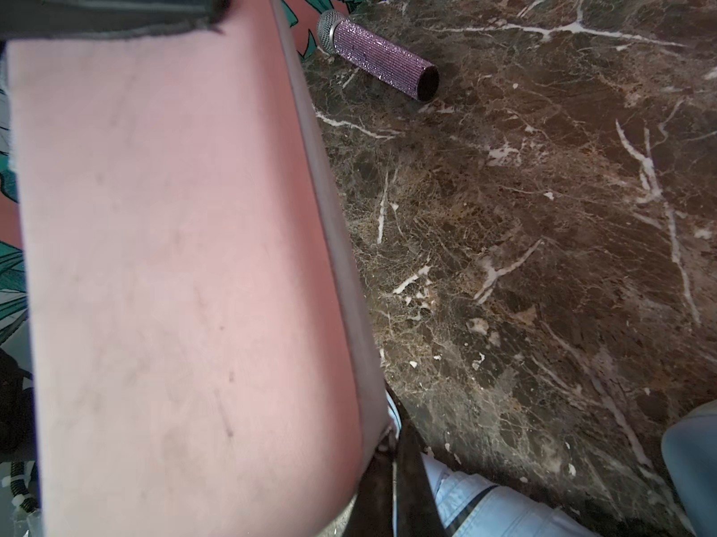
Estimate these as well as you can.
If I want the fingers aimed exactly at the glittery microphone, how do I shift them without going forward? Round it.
Left: 1 cm and up: 14 cm.
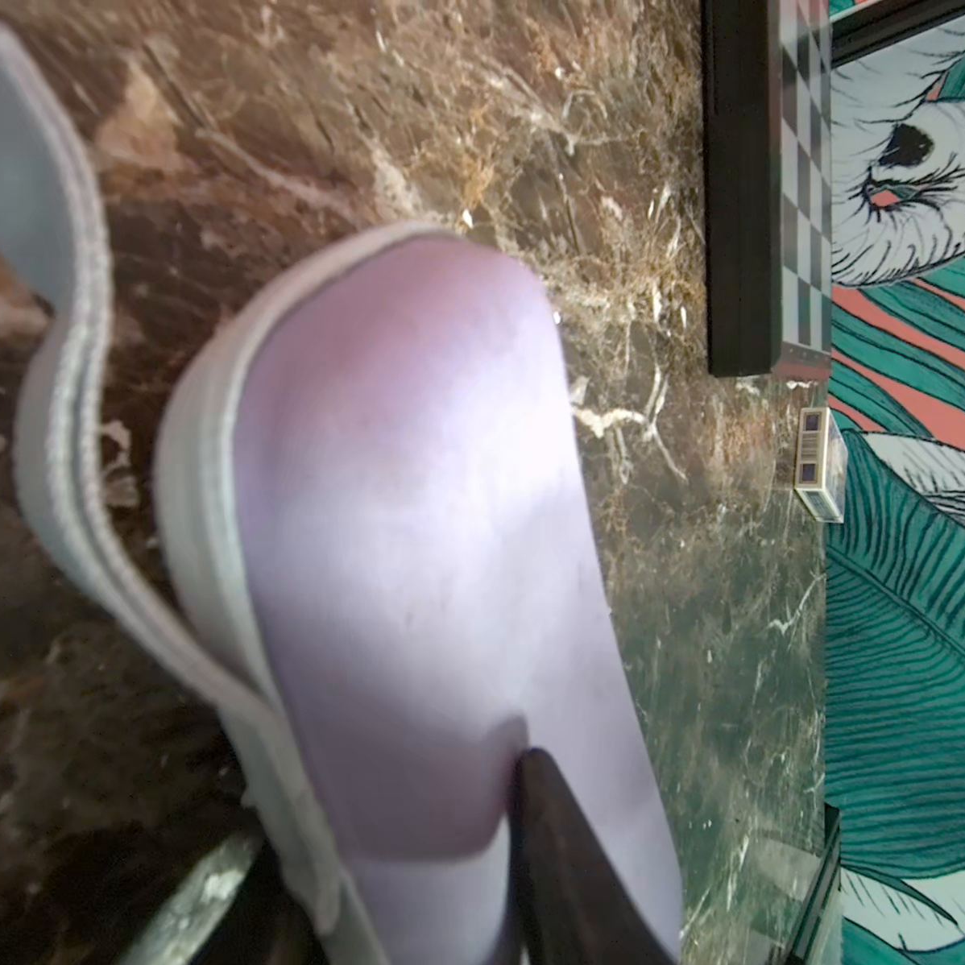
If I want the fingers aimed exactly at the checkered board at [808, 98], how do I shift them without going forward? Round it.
Right: 21 cm and up: 12 cm.
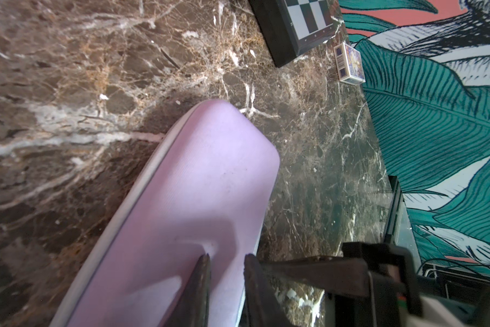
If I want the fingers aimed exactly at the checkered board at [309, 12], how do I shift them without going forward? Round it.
Right: 11 cm and up: 14 cm.
